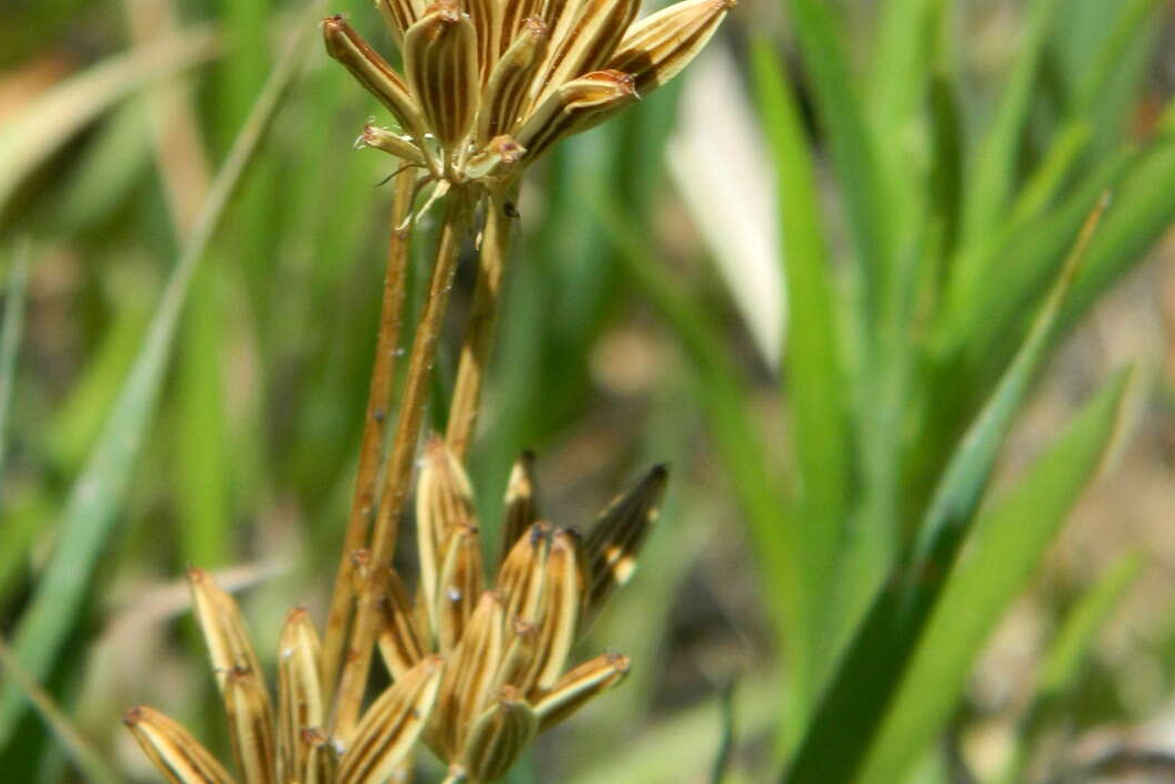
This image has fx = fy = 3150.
the tan seed pod at x=439, y=517 z-depth ... 5.9 inches
